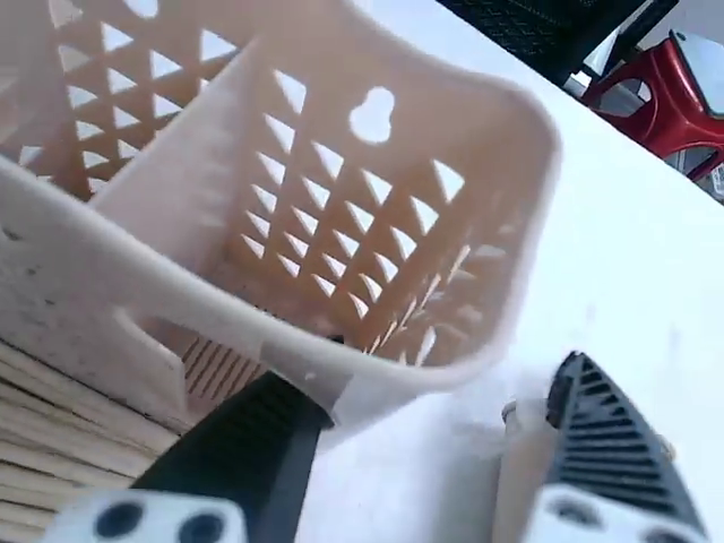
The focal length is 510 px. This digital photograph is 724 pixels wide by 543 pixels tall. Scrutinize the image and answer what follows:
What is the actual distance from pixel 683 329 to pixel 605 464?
1.073ft

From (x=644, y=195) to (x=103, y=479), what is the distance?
40.9 cm

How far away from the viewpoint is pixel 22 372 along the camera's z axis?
0.660 feet

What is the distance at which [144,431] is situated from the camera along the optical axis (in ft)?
0.689

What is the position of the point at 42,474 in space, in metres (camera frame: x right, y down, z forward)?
(-0.118, 0.079, 0.193)

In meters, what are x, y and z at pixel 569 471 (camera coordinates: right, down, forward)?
(0.035, 0.034, 0.085)

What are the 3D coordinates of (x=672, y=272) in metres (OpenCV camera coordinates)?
(0.232, 0.006, 0.379)

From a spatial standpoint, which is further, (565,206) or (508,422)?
(565,206)

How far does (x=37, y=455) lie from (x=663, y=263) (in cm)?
39.9

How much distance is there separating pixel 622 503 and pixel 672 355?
1.030ft

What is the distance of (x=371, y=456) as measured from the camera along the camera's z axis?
24.4 centimetres

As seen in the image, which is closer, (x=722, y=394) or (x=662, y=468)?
(x=662, y=468)

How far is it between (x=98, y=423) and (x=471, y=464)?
17.3 centimetres

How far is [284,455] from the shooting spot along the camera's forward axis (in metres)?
0.087

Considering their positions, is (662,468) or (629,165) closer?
(662,468)

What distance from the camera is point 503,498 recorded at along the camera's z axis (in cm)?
24.6

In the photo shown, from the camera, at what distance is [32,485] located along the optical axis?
0.191 metres

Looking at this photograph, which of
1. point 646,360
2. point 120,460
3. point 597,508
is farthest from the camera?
point 646,360

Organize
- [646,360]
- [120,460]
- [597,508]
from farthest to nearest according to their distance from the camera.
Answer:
1. [646,360]
2. [120,460]
3. [597,508]

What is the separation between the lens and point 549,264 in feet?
1.112

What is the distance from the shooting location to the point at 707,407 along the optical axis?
13.11 inches

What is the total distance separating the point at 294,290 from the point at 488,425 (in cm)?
13.2

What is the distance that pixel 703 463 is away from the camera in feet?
1.022
